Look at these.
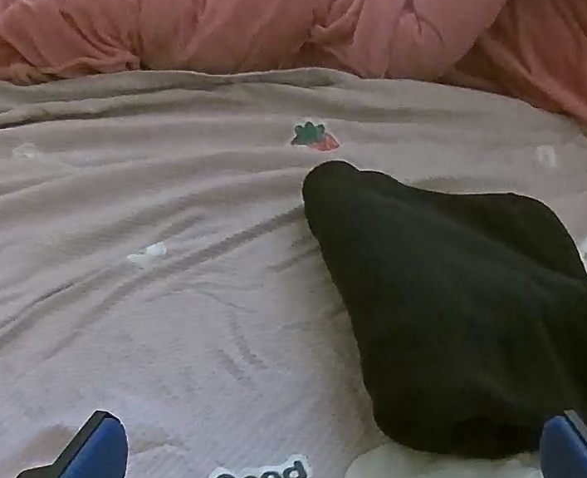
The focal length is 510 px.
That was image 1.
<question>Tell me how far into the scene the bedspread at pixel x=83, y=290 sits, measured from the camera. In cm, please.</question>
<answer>33.9 cm</answer>
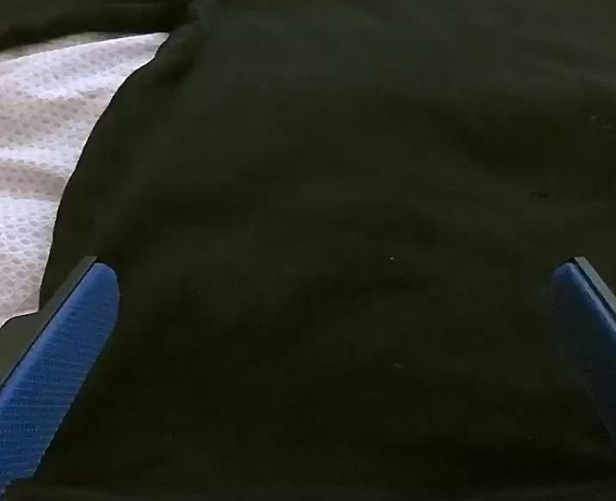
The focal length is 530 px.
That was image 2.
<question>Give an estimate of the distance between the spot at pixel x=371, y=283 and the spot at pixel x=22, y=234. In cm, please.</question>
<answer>13.3 cm</answer>
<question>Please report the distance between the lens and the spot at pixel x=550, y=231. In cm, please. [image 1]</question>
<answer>34.6 cm</answer>
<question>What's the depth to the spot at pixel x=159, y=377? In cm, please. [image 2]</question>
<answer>16.6 cm</answer>
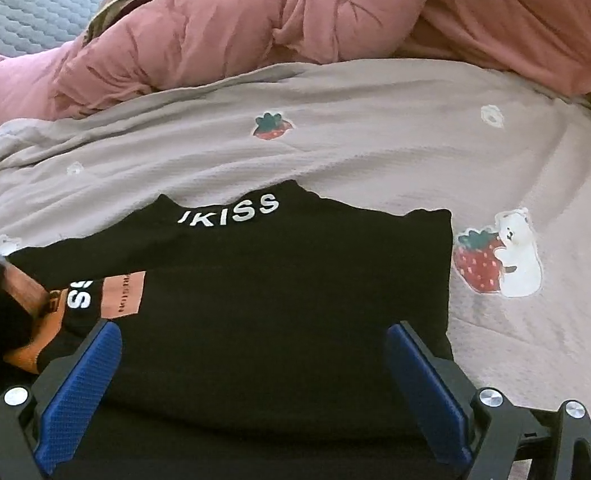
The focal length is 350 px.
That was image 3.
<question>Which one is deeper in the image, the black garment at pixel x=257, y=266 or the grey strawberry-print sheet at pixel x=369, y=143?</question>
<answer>the grey strawberry-print sheet</answer>
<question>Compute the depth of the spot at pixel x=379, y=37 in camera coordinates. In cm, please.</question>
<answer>40.9 cm</answer>
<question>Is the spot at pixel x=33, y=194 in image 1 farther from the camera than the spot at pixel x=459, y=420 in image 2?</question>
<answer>yes</answer>
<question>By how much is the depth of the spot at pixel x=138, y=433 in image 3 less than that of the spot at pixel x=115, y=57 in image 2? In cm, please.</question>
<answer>7.9 cm</answer>
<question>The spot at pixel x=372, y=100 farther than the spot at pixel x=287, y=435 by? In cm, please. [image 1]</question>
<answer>35.7 cm</answer>
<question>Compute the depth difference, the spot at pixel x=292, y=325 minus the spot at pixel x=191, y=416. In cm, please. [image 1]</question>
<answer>6.8 cm</answer>
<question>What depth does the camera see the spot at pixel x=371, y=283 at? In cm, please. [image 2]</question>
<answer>18.2 cm</answer>
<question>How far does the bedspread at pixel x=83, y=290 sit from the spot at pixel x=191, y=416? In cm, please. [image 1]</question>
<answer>13.7 cm</answer>
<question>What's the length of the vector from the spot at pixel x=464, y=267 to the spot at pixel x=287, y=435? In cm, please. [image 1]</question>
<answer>13.4 cm</answer>
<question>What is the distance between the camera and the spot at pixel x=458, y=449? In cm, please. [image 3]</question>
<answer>6.4 cm</answer>
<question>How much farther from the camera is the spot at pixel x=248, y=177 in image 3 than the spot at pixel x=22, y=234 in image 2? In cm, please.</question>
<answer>16.0 cm</answer>
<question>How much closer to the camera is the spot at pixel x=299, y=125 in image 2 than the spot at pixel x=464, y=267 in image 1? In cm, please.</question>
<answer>6.4 cm</answer>
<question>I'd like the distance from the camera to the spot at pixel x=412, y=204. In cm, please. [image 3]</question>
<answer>29.1 cm</answer>
